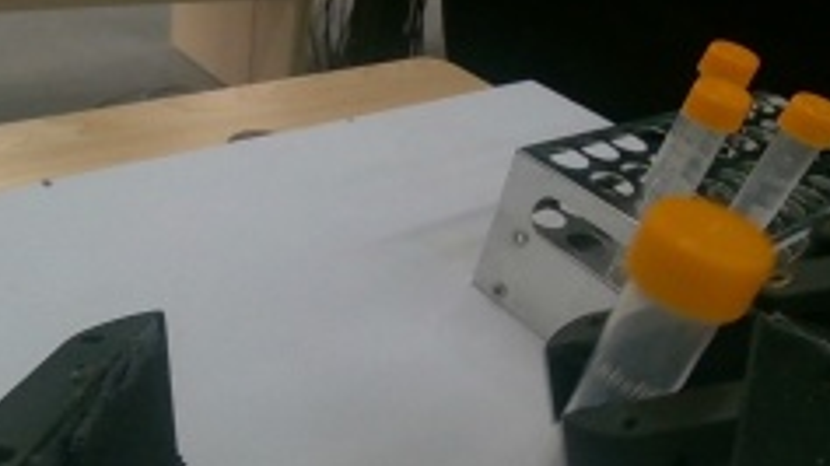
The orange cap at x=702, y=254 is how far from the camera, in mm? Maybe 115 mm.
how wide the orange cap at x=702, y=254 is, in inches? Looks like 0.8 in.
